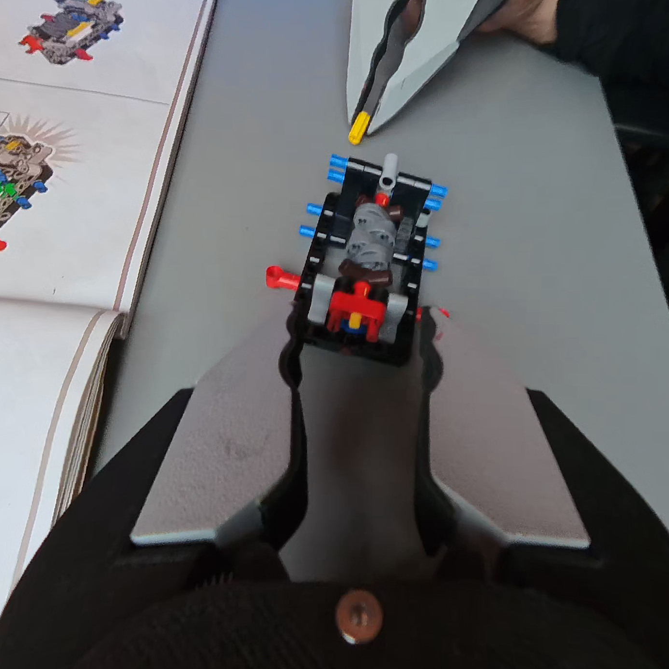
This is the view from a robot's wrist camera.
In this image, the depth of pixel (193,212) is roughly 0.203 meters.
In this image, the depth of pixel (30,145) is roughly 0.201 meters.
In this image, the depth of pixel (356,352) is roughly 0.168 meters.
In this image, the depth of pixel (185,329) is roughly 0.174 meters.
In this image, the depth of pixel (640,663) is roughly 0.044 meters.
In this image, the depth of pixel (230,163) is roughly 0.220 meters.
